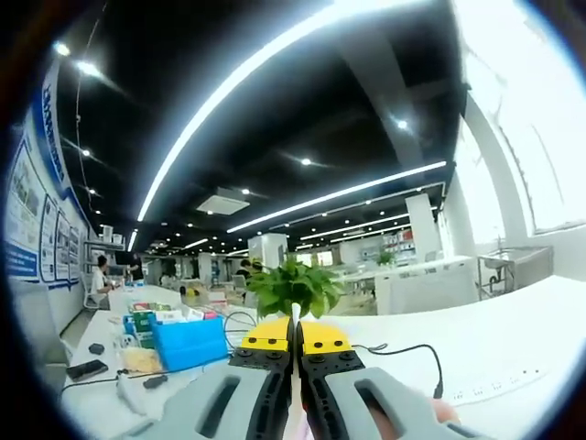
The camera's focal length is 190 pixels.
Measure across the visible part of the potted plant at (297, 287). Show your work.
Actual size ≈ 33.3 cm
Opposite edges: (248, 287), (339, 288)
Apparent size = √((339 - 248)² + (288 - 287)²) = 91 px
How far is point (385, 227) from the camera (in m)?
4.814
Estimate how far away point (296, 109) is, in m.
2.106
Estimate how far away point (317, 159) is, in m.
3.125
